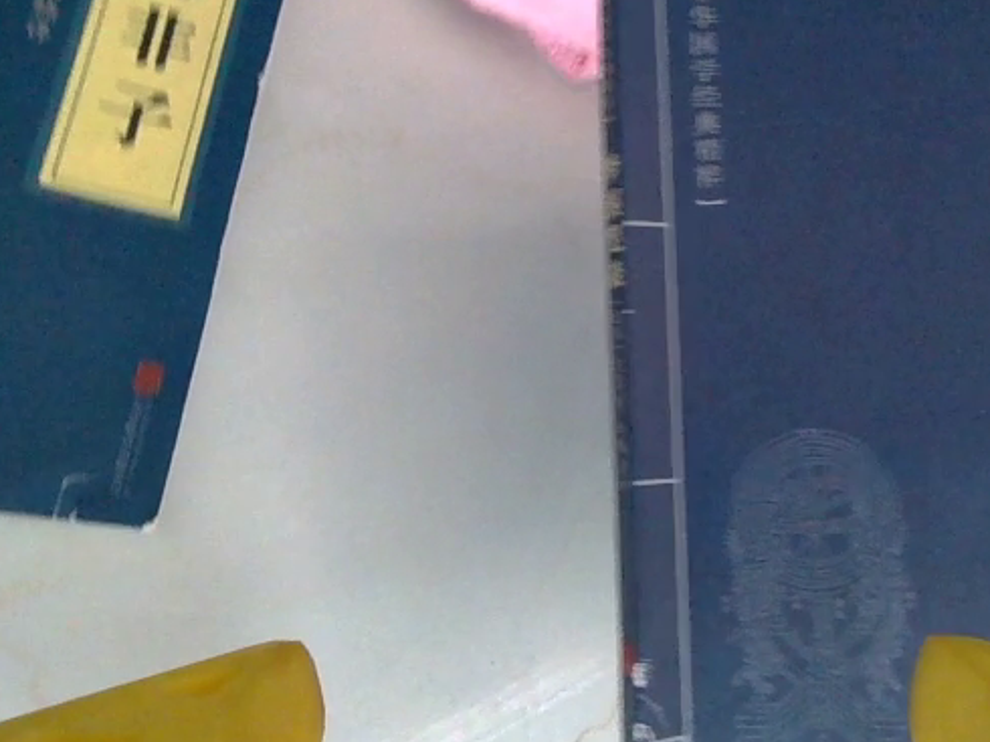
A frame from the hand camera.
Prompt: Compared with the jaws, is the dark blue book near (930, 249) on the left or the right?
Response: Right.

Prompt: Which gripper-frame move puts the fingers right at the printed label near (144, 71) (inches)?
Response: Left: 4.6 in, up: 2.3 in, forward: 5.6 in.

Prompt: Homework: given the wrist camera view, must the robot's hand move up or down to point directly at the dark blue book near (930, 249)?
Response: Up.

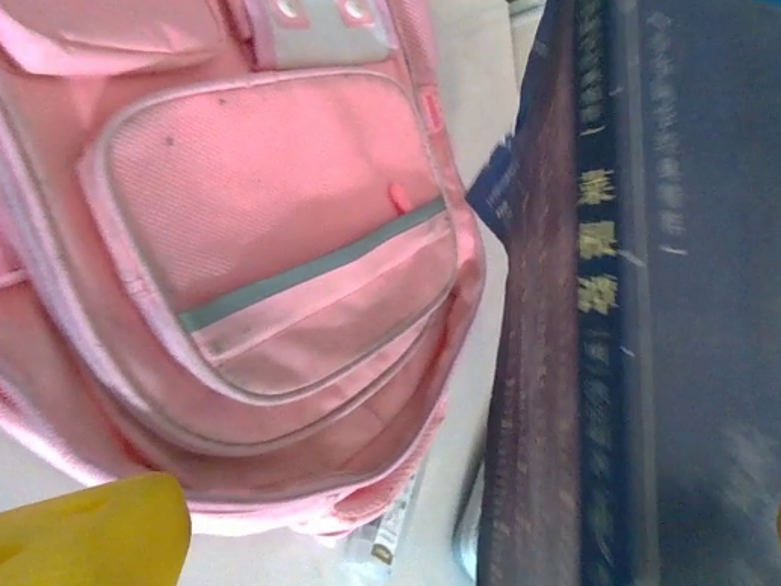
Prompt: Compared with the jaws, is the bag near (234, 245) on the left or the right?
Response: Left.

